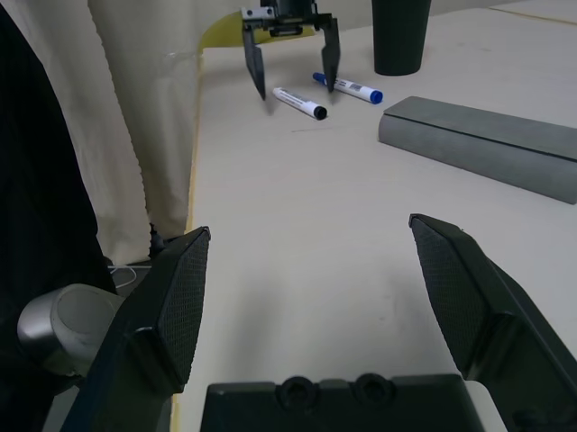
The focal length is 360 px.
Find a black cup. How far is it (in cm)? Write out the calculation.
Pixel: (400, 35)
Edges: (373, 38), (425, 38)
Size in the image = 425 − 373 = 52 px
Physical size ≈ 6.5 cm
Depth = focal length × physical size / size in the image = 360 × 6.5 / 52 = 45.0 cm
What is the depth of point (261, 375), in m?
0.164
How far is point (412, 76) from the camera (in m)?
0.470
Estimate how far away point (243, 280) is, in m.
0.213
